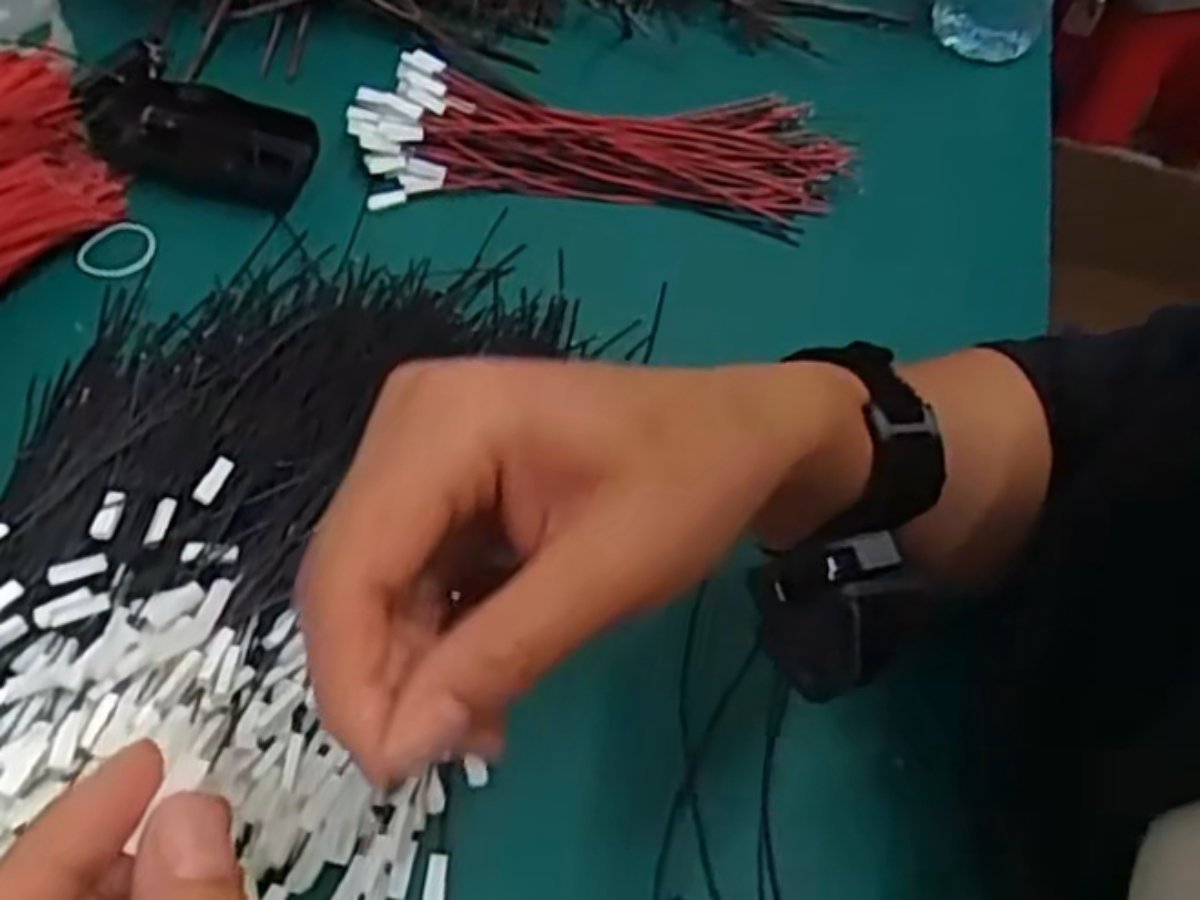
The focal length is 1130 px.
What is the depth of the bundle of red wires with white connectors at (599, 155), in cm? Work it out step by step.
Opposite edges: (345, 127), (852, 155)
Real size ≈ 27.1 cm
Apparent size = √((852 − 345)² + (155 − 127)²) = 508 px
Distance = focal length × real size ÷ apparent size = 1130 × 27.1 ÷ 508 = 60.3 cm
